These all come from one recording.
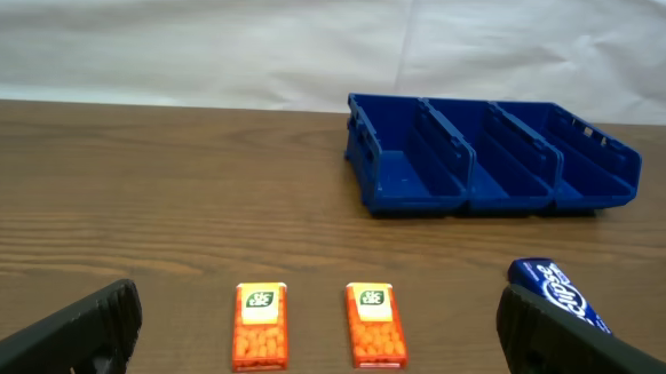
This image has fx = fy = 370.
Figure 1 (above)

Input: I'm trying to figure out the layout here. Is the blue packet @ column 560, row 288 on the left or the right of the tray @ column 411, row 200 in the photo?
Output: Right
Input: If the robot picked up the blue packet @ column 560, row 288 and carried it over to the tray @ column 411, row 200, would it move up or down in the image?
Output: Up
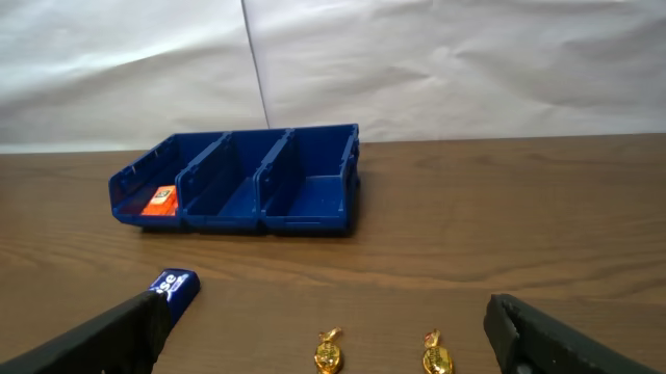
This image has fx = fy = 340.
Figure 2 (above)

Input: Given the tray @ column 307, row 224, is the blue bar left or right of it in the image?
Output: Left
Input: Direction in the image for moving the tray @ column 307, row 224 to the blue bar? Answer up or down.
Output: Down
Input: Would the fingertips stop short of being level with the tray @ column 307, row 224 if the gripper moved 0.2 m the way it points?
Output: Yes
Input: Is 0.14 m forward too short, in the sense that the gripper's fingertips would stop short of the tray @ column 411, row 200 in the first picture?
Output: Yes
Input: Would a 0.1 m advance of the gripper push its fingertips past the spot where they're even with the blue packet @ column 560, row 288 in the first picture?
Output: No
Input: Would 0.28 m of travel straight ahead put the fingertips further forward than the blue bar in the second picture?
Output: Yes
